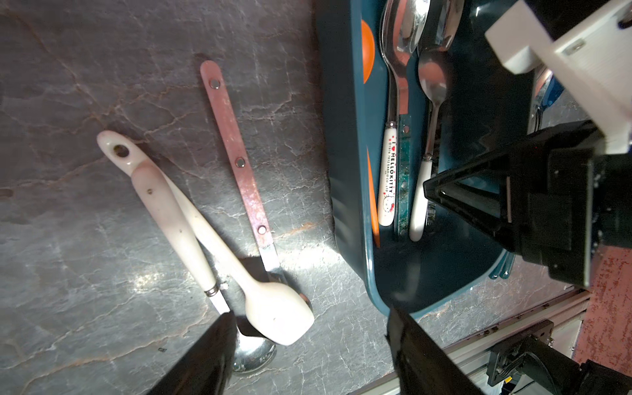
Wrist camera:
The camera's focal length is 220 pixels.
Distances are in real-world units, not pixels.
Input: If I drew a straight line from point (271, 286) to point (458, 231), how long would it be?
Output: approximately 0.193 m
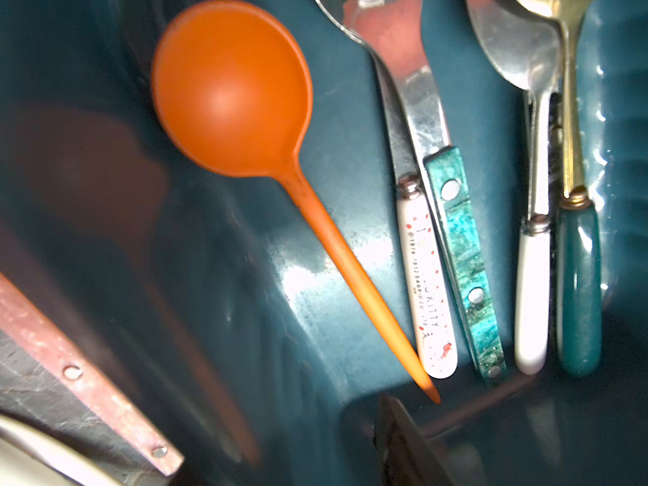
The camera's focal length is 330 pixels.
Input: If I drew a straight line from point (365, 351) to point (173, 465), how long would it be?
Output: approximately 0.090 m
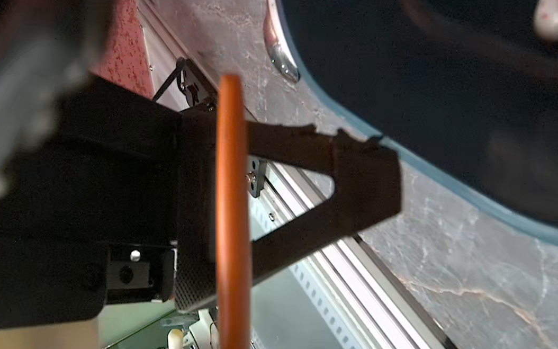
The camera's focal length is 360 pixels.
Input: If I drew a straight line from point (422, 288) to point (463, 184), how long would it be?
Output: approximately 0.156 m
